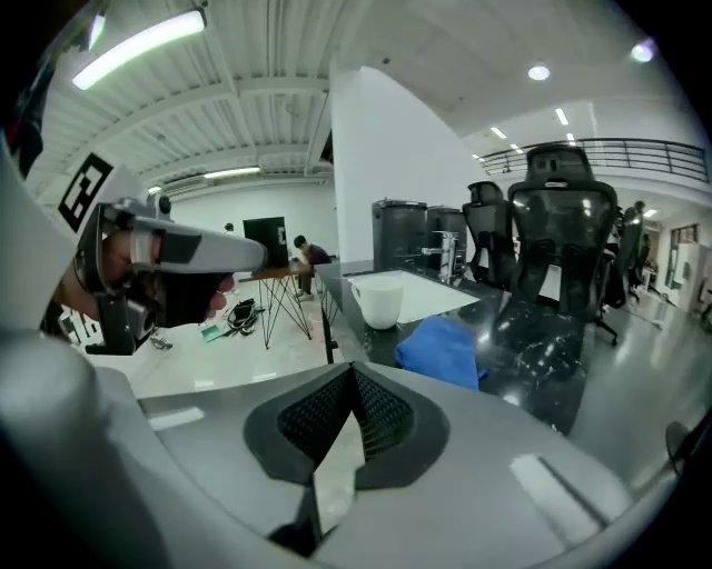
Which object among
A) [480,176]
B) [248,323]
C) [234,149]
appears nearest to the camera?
[248,323]

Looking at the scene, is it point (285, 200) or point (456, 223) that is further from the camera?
point (285, 200)

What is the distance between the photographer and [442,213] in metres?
1.840

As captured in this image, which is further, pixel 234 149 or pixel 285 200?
pixel 285 200

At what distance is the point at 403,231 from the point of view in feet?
5.209

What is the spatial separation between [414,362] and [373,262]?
77.1cm

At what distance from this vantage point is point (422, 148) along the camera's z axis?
1998 millimetres

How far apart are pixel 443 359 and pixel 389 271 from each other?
24.11 inches

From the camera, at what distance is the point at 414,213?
1577mm

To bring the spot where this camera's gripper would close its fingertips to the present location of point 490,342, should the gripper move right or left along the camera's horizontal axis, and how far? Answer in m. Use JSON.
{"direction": "right", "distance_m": 0.233}

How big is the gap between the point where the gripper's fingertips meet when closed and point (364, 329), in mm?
198

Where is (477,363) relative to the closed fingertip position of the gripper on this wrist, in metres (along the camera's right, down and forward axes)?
(0.179, 0.063, 0.085)

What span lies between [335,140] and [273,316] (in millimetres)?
2187

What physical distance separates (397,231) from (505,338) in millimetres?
1477

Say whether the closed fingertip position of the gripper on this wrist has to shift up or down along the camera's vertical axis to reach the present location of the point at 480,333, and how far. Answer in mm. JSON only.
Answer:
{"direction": "down", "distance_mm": 41}

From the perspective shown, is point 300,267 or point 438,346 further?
point 300,267

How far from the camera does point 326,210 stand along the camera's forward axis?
422.9cm

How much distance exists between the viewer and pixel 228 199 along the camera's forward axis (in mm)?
3304

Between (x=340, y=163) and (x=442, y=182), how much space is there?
1.942 metres

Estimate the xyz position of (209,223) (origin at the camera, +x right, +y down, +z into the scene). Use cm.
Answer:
(-357.9, -142.7, 323.7)

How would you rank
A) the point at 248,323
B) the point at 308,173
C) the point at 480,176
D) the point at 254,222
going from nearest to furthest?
1. the point at 254,222
2. the point at 248,323
3. the point at 480,176
4. the point at 308,173

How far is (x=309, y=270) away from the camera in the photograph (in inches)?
59.36

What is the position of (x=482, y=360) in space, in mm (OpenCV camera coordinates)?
(183, 114, 195)

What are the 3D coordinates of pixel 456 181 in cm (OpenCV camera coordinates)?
(175.3, -173.9, 239.6)

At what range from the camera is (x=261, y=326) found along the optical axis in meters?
1.921

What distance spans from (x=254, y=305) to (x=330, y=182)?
12.030ft

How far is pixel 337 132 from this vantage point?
1.101 meters
